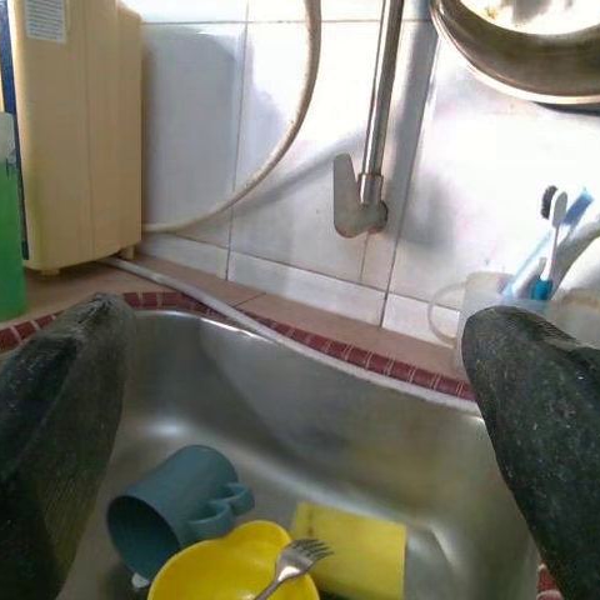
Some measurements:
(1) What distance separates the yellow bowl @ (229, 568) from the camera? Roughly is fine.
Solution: 35 centimetres
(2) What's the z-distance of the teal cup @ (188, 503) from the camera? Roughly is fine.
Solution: 37 centimetres
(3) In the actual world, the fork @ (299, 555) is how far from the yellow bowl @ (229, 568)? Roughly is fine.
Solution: 5 centimetres
